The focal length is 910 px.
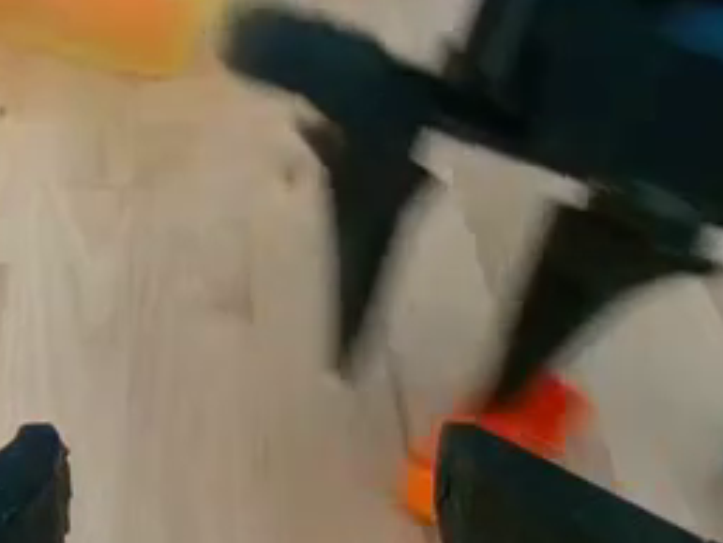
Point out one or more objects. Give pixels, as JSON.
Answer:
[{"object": "orange block", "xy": [420, 490]}]

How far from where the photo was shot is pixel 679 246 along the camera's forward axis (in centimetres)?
29.1

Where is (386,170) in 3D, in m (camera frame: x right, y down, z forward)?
(0.005, -0.027, 0.257)

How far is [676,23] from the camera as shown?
9.15 inches

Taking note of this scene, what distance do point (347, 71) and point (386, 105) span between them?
1.4cm

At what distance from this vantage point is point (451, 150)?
43.2 centimetres

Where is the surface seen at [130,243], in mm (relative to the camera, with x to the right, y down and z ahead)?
(-90, -11, 346)

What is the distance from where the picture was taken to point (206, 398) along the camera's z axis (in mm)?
305

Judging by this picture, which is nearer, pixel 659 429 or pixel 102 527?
pixel 102 527

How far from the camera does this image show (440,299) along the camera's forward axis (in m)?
0.36

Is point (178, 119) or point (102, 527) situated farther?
point (178, 119)

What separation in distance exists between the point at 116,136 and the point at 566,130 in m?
0.21

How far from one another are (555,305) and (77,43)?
24.6 cm

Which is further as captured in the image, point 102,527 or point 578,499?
point 102,527

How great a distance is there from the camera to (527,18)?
0.26m

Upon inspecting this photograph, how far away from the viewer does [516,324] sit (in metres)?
0.31

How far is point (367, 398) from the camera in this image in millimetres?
322
